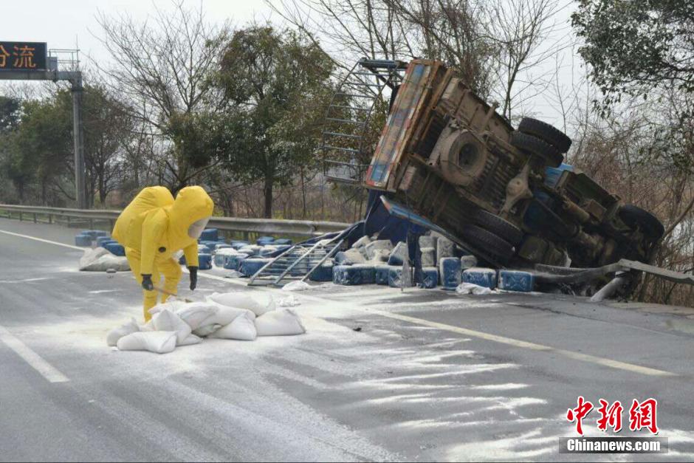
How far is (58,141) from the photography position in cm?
3891

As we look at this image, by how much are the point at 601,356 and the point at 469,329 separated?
1.56 m

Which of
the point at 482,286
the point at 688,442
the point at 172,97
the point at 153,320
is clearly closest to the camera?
the point at 688,442

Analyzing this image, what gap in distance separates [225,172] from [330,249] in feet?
46.3

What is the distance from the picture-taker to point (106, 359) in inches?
276

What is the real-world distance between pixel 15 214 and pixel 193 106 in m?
13.0

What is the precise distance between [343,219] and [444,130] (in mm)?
15709

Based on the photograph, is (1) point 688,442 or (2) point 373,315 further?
(2) point 373,315

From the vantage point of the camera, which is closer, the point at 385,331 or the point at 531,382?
the point at 531,382

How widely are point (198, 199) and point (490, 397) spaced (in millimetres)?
3818

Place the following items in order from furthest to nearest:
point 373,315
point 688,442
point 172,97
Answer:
point 172,97, point 373,315, point 688,442

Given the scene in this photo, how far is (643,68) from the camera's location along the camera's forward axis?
41.0ft

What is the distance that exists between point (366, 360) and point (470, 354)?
0.93 metres

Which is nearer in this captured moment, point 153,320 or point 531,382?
point 531,382

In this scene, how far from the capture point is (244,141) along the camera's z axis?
23.9 m

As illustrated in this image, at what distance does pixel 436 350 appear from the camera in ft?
23.9

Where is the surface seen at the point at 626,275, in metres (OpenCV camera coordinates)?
(3.52, 0.56, 10.40)

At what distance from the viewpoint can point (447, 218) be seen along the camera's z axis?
11.3 meters

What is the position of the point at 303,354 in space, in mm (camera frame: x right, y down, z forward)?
(-382, 1064, 7160)

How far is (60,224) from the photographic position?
2894cm

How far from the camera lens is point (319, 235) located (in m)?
15.0

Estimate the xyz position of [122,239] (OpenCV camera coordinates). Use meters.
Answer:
(-2.34, 0.08, 8.61)

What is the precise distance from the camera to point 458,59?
1612cm
